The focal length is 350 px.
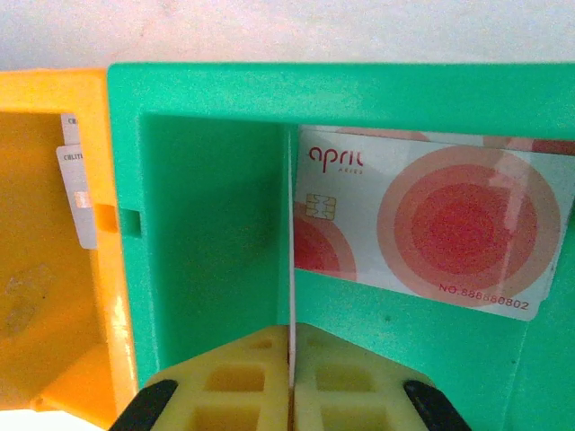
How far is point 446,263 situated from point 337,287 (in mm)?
46

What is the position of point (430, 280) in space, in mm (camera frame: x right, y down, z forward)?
(51, 23, 124)

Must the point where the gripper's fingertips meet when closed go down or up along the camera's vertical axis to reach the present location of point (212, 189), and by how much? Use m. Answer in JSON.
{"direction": "up", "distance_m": 0.041}

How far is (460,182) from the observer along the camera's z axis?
0.11 metres

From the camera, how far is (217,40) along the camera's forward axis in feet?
0.48

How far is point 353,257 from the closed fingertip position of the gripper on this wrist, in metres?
0.05

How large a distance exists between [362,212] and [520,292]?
57mm

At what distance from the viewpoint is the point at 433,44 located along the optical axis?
0.384ft

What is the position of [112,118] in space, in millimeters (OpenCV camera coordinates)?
(-38, -22, 78)

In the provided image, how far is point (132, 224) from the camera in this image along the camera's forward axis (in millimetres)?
84

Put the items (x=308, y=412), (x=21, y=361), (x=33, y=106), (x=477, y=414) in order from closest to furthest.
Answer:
(x=308, y=412) < (x=33, y=106) < (x=477, y=414) < (x=21, y=361)

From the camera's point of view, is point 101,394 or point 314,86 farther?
point 101,394

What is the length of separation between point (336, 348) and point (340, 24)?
0.11 m

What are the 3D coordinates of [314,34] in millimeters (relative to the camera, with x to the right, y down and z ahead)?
(11, -67, 131)

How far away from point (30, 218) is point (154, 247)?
0.422 ft

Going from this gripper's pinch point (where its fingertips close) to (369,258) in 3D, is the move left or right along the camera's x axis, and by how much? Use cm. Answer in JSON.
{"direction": "right", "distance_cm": 3.0}

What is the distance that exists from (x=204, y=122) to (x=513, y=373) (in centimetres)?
13.8

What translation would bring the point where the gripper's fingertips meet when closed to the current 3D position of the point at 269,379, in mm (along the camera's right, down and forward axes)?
(-4, -3, -29)

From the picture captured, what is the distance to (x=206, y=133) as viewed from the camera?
94 millimetres

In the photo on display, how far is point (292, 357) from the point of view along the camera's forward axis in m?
0.07

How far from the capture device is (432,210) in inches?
4.63

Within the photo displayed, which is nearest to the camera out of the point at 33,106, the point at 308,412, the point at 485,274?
the point at 308,412

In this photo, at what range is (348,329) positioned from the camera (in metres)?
0.15

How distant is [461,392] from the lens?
0.14 metres

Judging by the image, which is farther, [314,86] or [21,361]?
[21,361]

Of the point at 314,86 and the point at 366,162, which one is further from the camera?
the point at 366,162

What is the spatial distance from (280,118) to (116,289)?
0.07 metres
